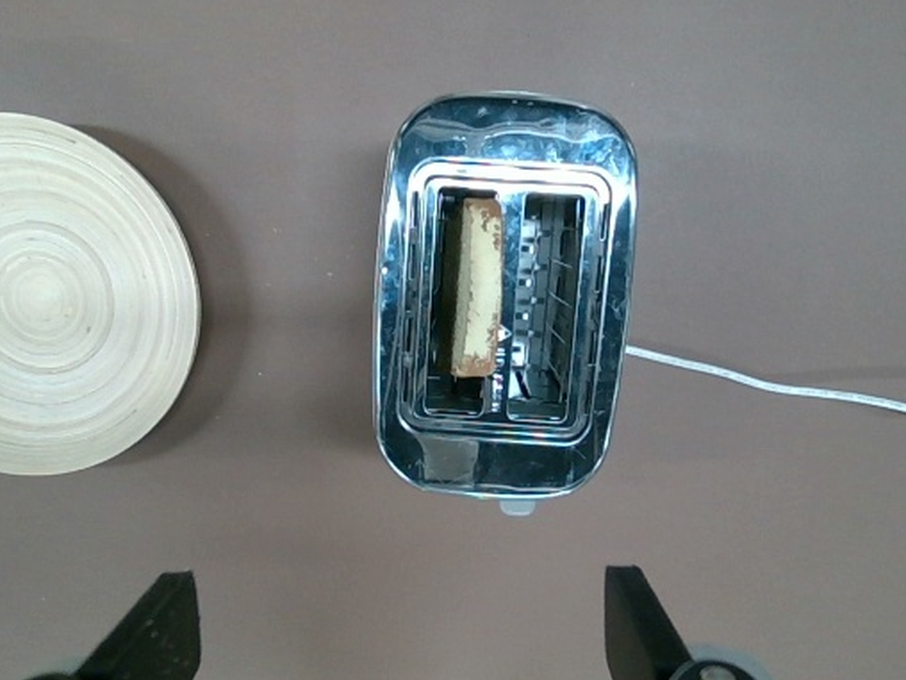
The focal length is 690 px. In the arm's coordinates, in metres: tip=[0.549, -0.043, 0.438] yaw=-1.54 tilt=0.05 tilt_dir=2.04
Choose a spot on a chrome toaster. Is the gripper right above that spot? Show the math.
Chrome toaster: pixel (402, 265)
Going straight down, the gripper lands at: (446, 362)
Offset right in the picture ≈ -0.024 m
Offset up in the picture ≈ 0.064 m
Picture right, in the arm's axes = (cos(yaw), sin(yaw)) = (cos(-1.54), sin(-1.54)) = (0.031, -1.000)
Picture up, in the arm's axes = (-sin(yaw), cos(yaw)) = (1.000, 0.031)
Move = offset right × picture right + offset up × picture up = -0.024 × (0.031, -1.000) + 0.064 × (1.000, 0.031) = (0.063, 0.026) m
New position = tip + move = (0.549, -0.043) + (0.063, 0.026) = (0.612, -0.017) m
Length of the move = √(0.063² + 0.026²) = 0.068 m
Lined up (within 0.02 m)? 0.068 ≥ 0.02, so no
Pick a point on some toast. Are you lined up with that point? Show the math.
Toast: pixel (478, 282)
Going straight down, the gripper lands at: (446, 362)
Offset right in the picture ≈ 0.021 m
Offset up in the picture ≈ 0.055 m
Picture right, in the arm's axes = (cos(yaw), sin(yaw)) = (cos(-1.54), sin(-1.54)) = (0.031, -1.000)
Picture up, in the arm's axes = (-sin(yaw), cos(yaw)) = (1.000, 0.031)
Move = offset right × picture right + offset up × picture up = 0.021 × (0.031, -1.000) + 0.055 × (1.000, 0.031) = (0.056, -0.019) m
New position = tip + move = (0.549, -0.043) + (0.056, -0.019) = (0.605, -0.062) m
Length of the move = √(0.056² + (-0.019)²) = 0.059 m
Lined up (within 0.02 m)? 0.059 ≥ 0.02, so no
